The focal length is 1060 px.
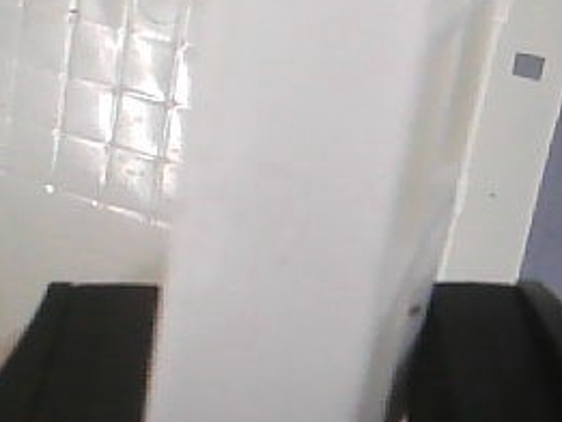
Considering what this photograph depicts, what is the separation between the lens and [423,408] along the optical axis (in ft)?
0.329

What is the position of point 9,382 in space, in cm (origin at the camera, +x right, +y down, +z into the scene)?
(-2.2, 1.4, 9.1)

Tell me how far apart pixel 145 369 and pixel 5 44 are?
0.863 ft

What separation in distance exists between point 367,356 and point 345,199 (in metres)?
0.011

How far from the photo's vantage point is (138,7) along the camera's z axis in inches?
12.70

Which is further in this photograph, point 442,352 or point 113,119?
point 113,119

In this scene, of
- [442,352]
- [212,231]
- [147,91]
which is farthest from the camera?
[147,91]

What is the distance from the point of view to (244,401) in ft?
0.237

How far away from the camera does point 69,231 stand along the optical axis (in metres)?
0.351

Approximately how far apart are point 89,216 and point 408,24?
292 mm

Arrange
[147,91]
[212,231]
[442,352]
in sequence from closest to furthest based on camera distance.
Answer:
[212,231] → [442,352] → [147,91]

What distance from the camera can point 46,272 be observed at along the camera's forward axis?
35.7 centimetres

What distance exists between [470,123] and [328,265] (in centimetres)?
16.3

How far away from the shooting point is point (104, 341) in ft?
0.317

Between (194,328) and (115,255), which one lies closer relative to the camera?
(194,328)

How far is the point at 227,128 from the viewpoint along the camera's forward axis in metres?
0.068

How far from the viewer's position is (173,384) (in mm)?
71

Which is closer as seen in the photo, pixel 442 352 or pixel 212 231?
pixel 212 231

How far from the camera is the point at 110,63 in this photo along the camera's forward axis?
1.086 feet

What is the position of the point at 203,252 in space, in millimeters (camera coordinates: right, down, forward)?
(-5, 3, 69)

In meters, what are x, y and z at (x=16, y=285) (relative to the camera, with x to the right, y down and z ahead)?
(-0.088, 0.024, 0.360)
